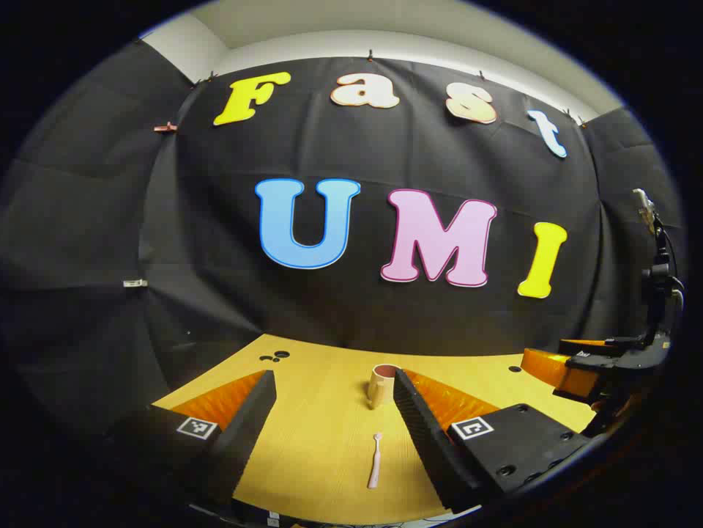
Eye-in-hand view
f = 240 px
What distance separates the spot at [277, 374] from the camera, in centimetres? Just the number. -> 58.9
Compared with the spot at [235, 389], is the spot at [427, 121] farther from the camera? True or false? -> True
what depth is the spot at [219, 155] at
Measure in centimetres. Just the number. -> 67.3
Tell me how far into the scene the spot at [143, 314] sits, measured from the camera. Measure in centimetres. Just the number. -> 54.7
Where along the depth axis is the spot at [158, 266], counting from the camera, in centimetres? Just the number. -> 61.6
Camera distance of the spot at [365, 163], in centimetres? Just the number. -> 66.7
